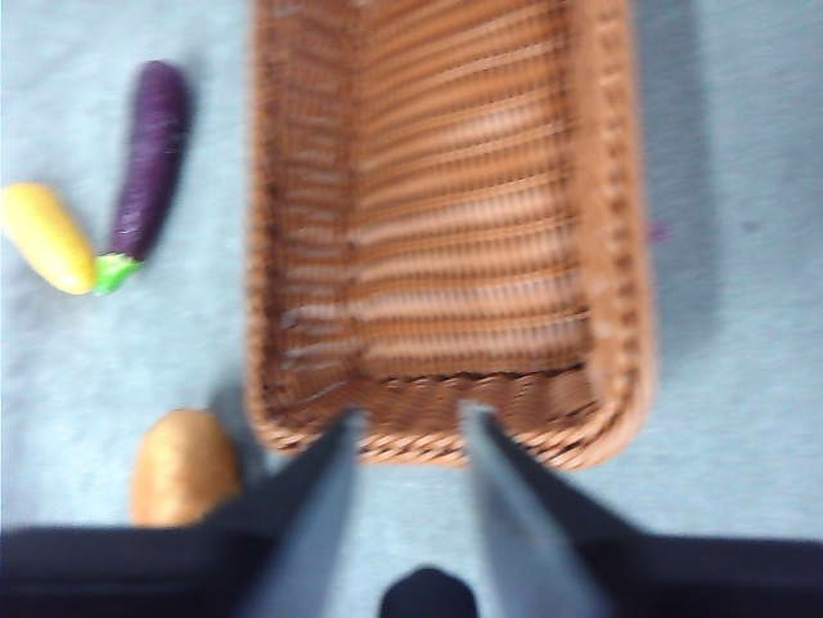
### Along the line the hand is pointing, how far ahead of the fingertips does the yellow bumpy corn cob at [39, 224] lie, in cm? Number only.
32.5

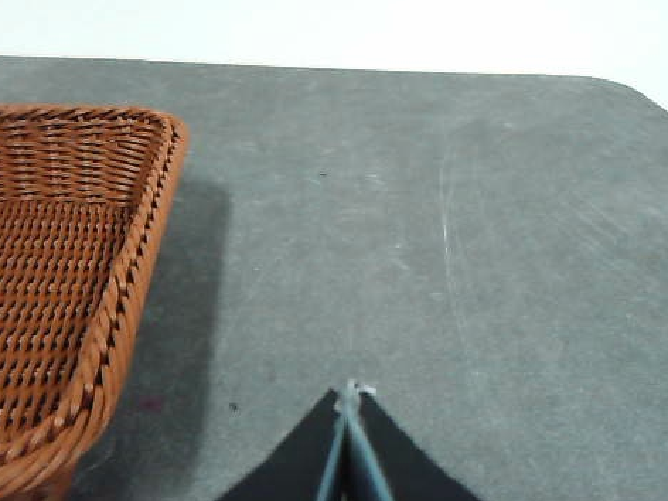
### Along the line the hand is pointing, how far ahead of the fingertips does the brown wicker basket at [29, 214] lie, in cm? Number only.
26.6

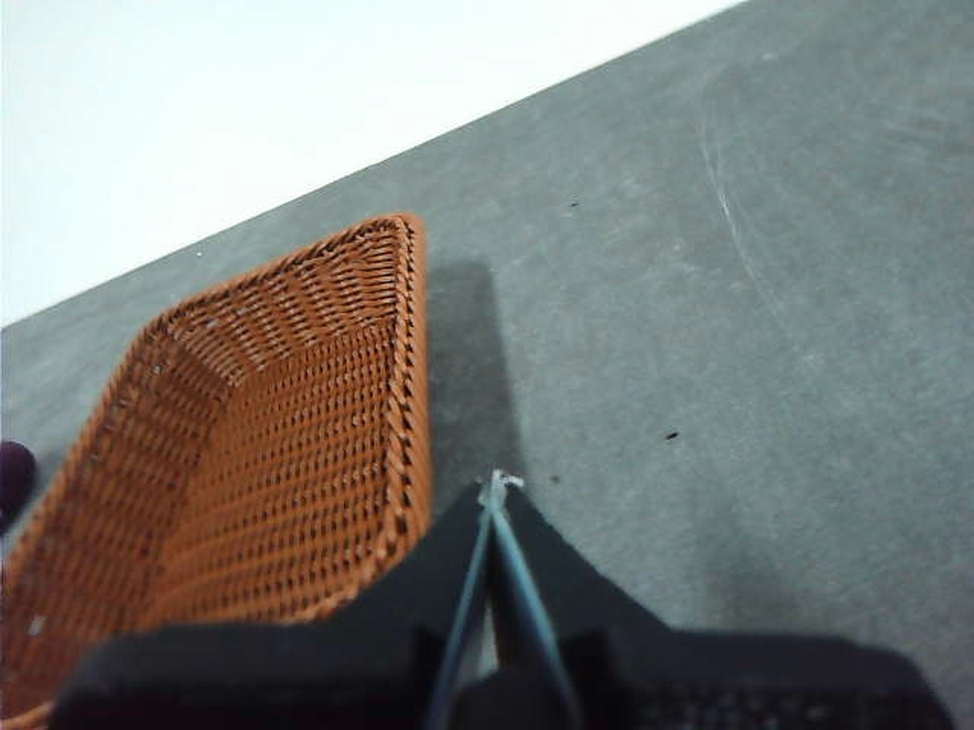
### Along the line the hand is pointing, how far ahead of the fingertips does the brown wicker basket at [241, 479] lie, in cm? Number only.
20.6

